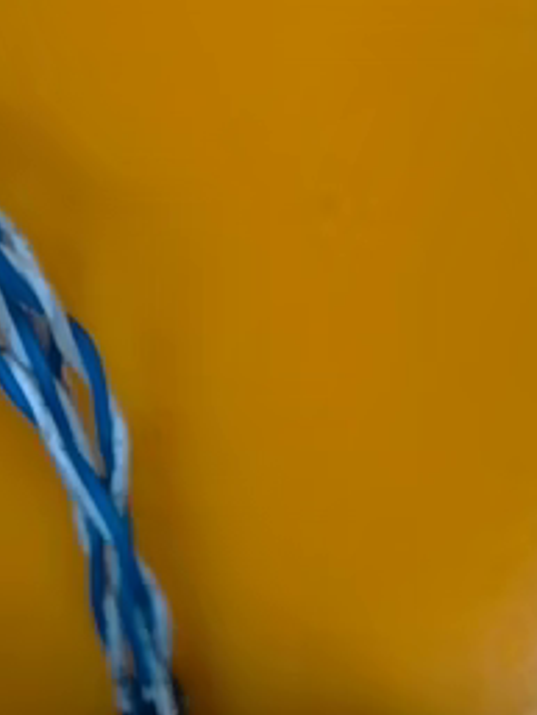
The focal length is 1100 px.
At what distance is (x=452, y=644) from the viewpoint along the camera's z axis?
9.9 centimetres

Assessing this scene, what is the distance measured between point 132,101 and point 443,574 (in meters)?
0.048

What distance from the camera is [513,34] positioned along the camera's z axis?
80mm

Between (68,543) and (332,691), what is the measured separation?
0.027 metres

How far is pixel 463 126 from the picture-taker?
8.2 centimetres

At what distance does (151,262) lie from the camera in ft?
0.275

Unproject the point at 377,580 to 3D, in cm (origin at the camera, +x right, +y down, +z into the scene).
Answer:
(0.9, 1.9, 9.6)

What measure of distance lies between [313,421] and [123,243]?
0.84 inches

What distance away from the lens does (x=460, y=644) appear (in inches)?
3.88

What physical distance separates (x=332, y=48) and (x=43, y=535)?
1.83 inches

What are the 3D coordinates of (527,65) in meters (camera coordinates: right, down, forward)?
(0.019, -0.022, 0.080)

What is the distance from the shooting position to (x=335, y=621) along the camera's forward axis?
0.319 ft

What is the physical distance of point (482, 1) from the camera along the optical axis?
3.10 inches

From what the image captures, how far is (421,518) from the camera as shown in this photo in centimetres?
9.4

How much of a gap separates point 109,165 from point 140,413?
20 millimetres

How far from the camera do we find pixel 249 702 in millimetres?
100

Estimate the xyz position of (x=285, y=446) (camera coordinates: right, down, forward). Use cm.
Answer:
(0.1, 0.7, 9.1)
